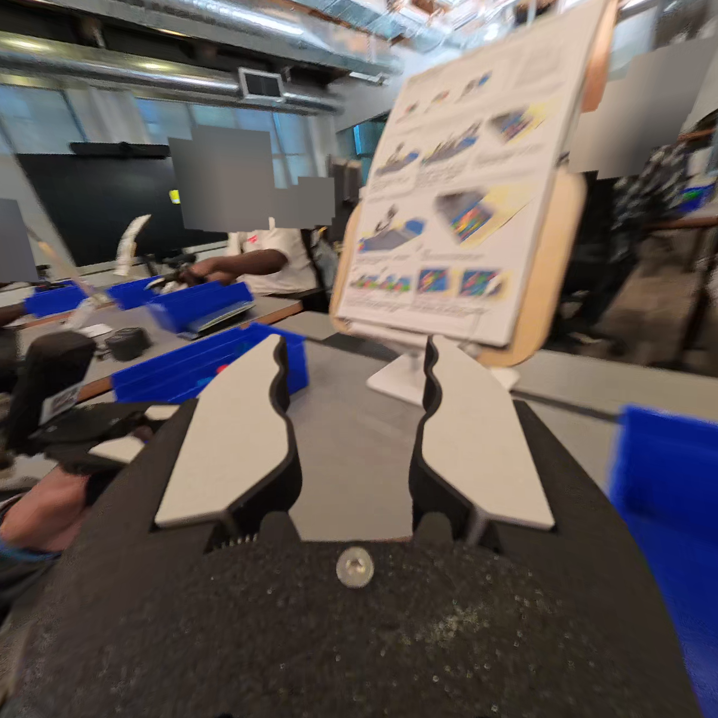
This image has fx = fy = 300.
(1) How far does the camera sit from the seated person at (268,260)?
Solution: About 1.36 metres.
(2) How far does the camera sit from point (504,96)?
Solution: About 0.38 metres.
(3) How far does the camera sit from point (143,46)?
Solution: About 3.60 metres.
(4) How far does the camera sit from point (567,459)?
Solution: About 0.07 metres.
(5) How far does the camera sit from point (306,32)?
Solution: About 3.32 metres.
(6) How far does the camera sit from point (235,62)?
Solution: About 4.19 metres.
